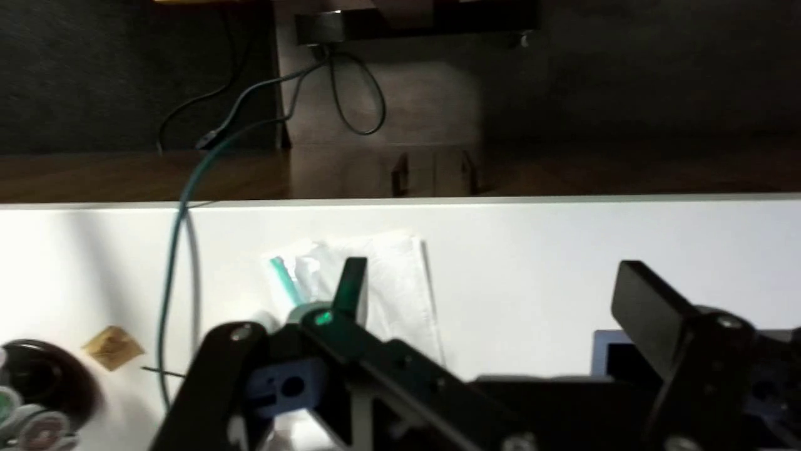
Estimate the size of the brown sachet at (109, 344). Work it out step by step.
Actual size ≈ 5.4 cm
Edge pixels: (98, 332), (126, 364)
Apparent size = √((126 - 98)² + (364 - 332)²) = 43 px
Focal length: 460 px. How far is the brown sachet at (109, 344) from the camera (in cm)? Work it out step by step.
Depth = focal length · actual size / apparent size = 460 · 5.4 / 43 = 57.8 cm
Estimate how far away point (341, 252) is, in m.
0.533
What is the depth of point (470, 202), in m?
0.510
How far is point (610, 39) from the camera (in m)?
1.256
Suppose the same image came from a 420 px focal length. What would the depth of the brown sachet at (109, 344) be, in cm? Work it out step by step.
Depth = focal length · actual size / apparent size = 420 · 5.4 / 43 = 52.7 cm
